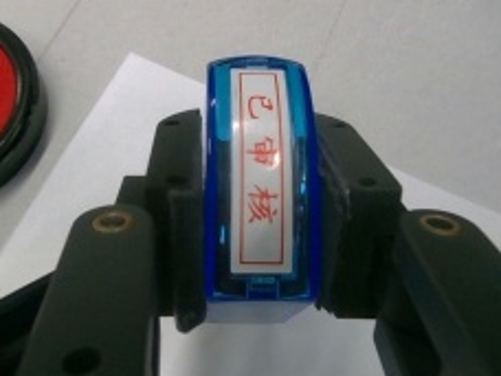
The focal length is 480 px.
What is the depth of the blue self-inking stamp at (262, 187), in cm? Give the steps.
Real size ≈ 4.3 cm
Edges: (262, 58), (262, 300)
Size in the image = 300 - 58 = 242 px
Distance from the camera = focal length · real size / size in the image = 480 · 4.3 / 242 = 8.5 cm
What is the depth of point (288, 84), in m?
0.083
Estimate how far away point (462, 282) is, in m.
0.064
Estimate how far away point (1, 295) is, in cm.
14.1
